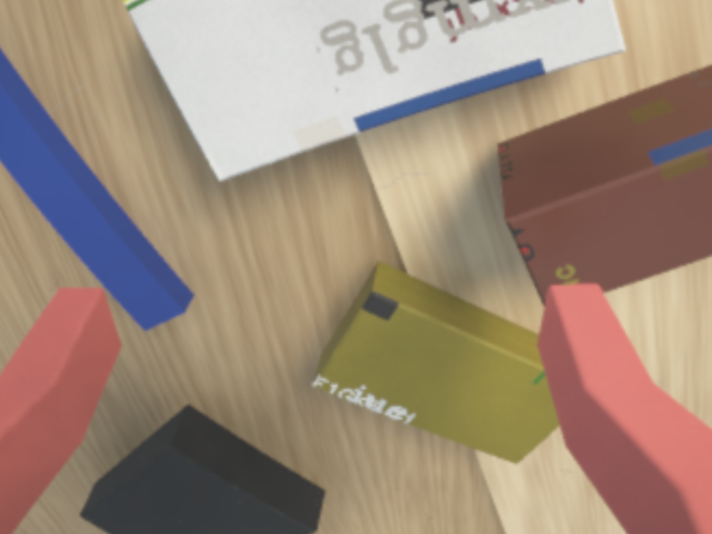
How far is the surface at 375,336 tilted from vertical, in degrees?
90°.
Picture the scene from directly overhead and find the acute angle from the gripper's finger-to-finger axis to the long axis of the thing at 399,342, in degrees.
26°.
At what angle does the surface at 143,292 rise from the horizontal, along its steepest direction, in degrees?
0°.
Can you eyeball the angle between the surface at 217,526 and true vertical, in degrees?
90°.
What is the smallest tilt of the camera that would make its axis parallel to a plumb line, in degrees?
37°.
